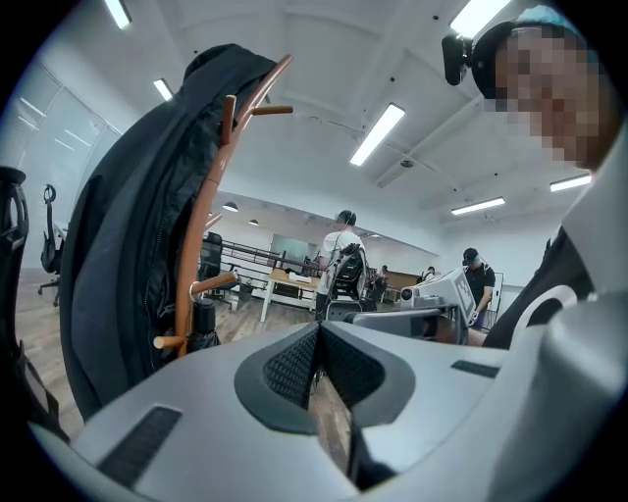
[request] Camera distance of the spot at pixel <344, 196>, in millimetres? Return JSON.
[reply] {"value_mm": 3322}
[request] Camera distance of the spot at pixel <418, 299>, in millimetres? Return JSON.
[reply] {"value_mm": 168}
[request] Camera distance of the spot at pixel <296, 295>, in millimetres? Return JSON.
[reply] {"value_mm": 3432}
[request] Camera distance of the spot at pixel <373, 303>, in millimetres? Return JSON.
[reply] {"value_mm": 2881}
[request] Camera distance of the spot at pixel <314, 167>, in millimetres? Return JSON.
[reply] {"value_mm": 3170}
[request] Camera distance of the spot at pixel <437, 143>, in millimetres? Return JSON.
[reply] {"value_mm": 1791}
